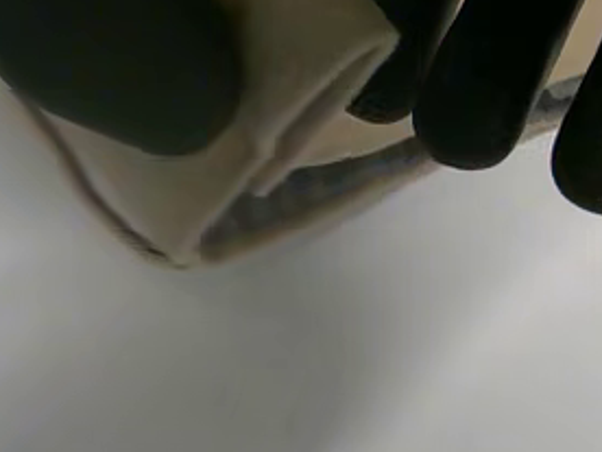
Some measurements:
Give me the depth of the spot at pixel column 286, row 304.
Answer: Roughly 0.246 metres.
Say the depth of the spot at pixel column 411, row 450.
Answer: Roughly 0.243 metres.
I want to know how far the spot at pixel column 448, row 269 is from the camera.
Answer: Roughly 0.273 metres.
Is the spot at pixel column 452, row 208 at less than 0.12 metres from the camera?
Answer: No.
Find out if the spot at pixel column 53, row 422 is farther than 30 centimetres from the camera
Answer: No.
